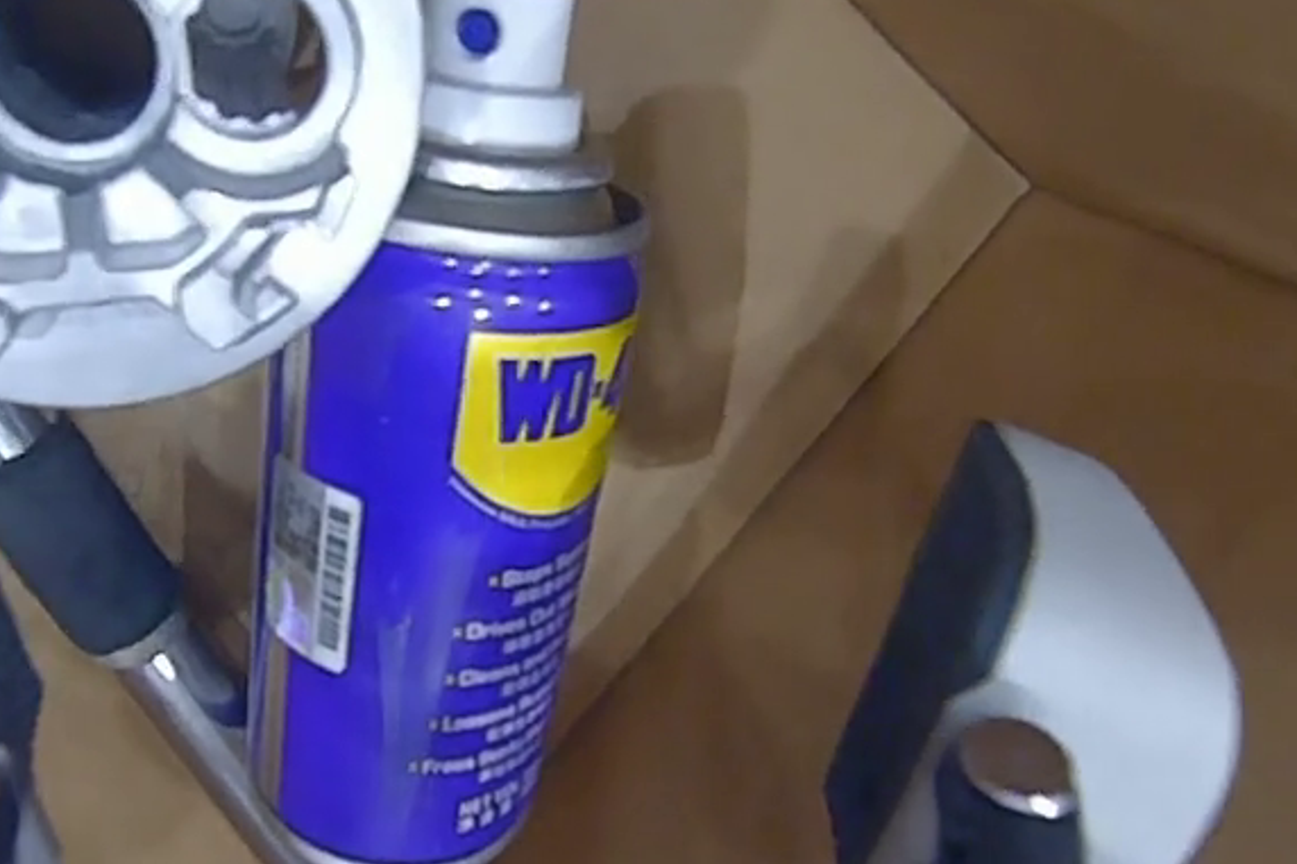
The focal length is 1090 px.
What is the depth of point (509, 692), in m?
0.15
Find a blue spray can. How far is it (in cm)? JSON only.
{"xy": [441, 427], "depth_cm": 12.4}
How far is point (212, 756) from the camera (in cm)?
17.8
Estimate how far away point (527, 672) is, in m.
0.15
